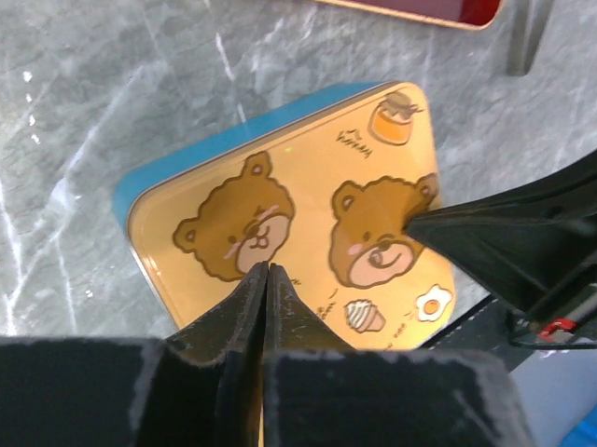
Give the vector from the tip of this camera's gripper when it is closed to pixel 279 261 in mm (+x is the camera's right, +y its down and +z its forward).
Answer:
(1, 1, 63)

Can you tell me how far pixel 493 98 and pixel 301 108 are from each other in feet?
0.704

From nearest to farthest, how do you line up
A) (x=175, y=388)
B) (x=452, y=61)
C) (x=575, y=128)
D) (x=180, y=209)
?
(x=175, y=388) → (x=180, y=209) → (x=452, y=61) → (x=575, y=128)

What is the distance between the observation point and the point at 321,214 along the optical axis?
0.218m

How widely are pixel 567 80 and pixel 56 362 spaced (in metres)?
0.509

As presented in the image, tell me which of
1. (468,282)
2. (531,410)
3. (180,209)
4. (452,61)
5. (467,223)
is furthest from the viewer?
(531,410)

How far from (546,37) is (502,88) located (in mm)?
72

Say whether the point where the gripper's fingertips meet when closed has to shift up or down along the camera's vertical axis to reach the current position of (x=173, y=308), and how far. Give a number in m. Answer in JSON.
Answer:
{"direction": "down", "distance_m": 0.022}

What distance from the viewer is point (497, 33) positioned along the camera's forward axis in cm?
34.8

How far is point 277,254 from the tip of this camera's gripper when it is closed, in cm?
6.1

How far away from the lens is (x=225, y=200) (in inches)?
7.38

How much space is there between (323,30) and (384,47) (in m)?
0.054

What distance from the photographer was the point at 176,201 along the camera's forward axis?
176 mm

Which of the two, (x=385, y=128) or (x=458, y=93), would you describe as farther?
(x=458, y=93)

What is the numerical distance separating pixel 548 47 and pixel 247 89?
0.314m

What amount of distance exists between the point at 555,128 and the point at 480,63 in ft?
0.472

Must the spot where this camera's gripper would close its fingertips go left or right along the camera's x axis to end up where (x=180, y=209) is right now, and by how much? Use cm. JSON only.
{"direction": "left", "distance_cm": 4.1}

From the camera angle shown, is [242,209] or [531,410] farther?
[531,410]

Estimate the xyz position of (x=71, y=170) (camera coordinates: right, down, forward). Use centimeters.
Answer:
(-12.1, -2.8, 20.9)

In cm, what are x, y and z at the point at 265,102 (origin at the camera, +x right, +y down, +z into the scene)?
(-2.1, -7.7, 25.6)

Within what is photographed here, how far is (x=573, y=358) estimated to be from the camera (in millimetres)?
589

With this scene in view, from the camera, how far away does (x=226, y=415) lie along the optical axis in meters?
0.055

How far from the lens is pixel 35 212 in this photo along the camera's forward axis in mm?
205

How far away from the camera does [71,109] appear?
20.2 cm

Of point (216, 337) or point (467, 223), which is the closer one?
point (216, 337)

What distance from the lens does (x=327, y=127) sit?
0.206 meters

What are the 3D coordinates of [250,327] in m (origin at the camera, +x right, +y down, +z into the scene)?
(-0.010, 0.022, 0.086)
